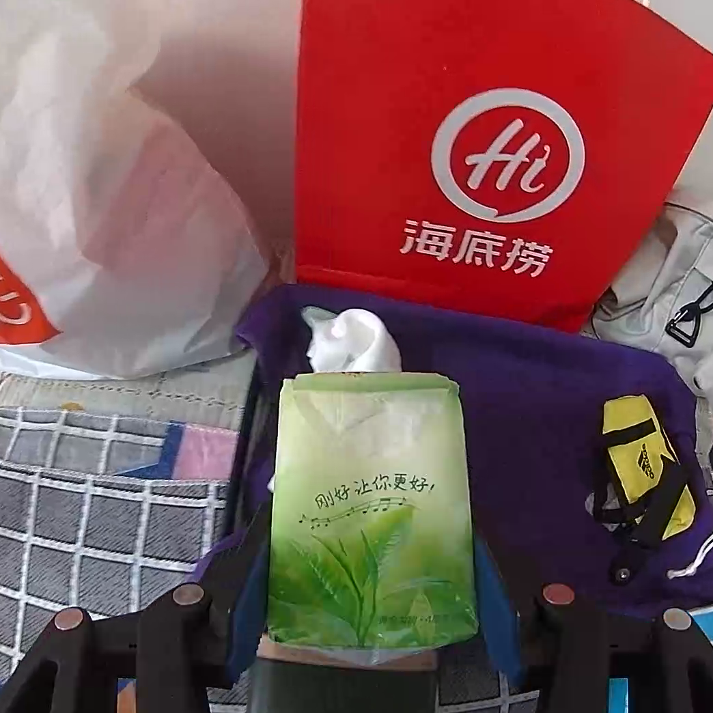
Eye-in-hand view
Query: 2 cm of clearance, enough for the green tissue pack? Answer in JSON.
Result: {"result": false}
